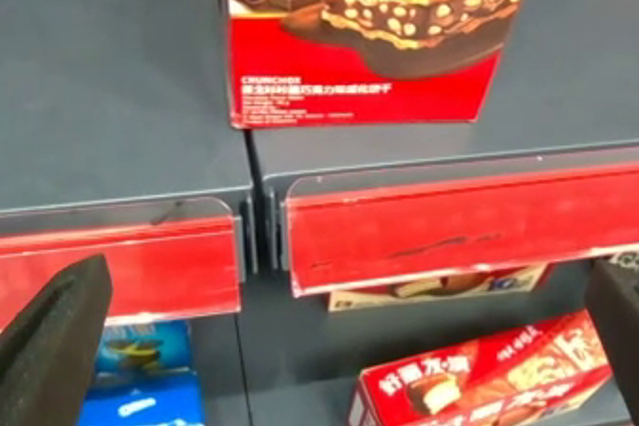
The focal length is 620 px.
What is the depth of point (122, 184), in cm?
23.0
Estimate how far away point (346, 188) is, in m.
0.24
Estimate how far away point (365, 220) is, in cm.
23.9
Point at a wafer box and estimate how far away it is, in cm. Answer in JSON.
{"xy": [368, 35], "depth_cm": 21.2}
